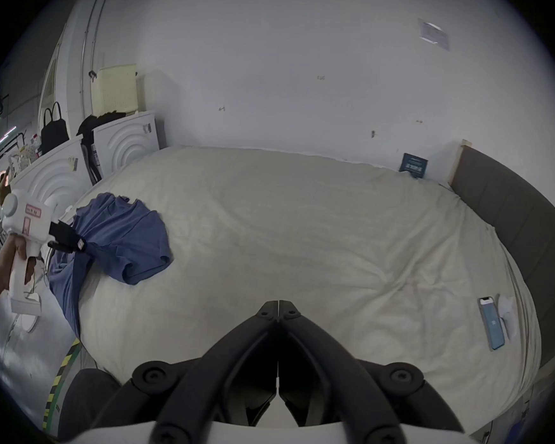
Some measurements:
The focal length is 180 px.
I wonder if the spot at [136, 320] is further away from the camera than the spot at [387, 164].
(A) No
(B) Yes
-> (A) No
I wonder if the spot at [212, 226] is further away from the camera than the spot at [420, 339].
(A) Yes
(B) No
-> (A) Yes
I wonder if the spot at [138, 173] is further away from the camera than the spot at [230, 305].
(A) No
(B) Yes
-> (B) Yes
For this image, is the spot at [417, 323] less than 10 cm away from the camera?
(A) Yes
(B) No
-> (B) No
